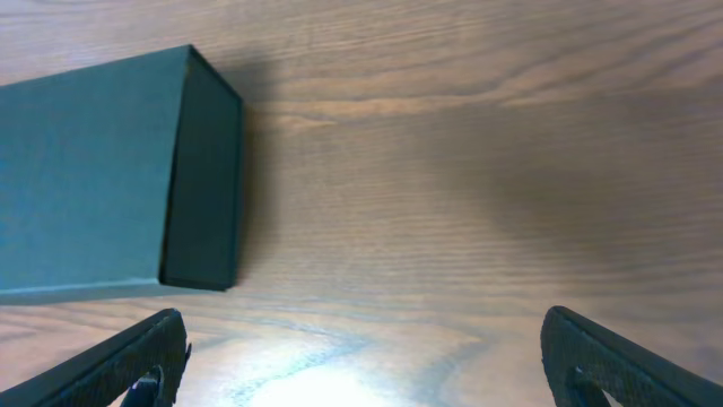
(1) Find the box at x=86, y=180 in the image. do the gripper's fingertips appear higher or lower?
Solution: Lower.
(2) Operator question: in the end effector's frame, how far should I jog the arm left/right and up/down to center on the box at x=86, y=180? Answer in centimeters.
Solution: Left by 19.3 centimeters / down by 2.2 centimeters.
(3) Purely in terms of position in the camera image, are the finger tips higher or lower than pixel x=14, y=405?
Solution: Higher.
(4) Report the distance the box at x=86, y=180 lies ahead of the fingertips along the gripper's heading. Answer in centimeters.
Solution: 16.7 centimeters.
